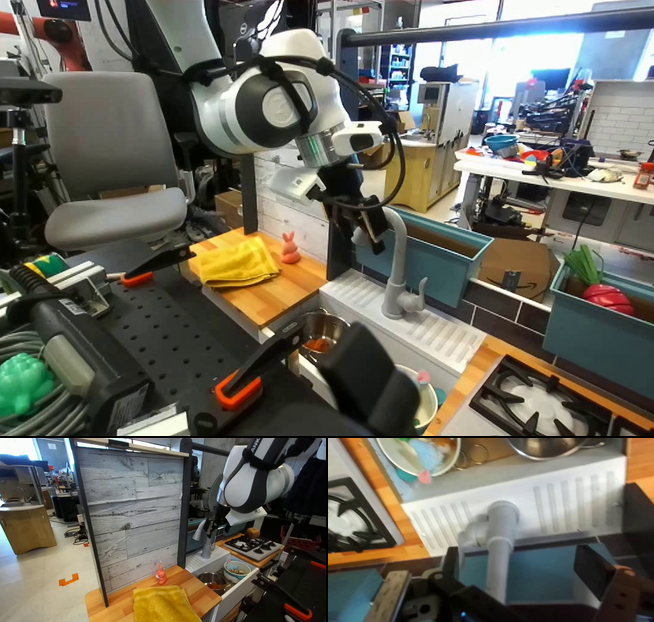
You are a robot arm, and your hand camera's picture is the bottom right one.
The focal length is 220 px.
Between the grey curved gooseneck tap @ column 502, row 546 and the round white bowl @ column 386, row 441, the object deeper in the scene is the round white bowl.
From the round white bowl @ column 386, row 441 to the pale rectangular sink @ column 530, row 487 it is 23 centimeters.
The pale rectangular sink @ column 530, row 487 sits 31 centimeters from the camera.
The picture puts the surface at column 367, row 489 at a depth of 32 centimeters.
The surface at column 548, row 472 has a depth from the camera of 30 centimeters.
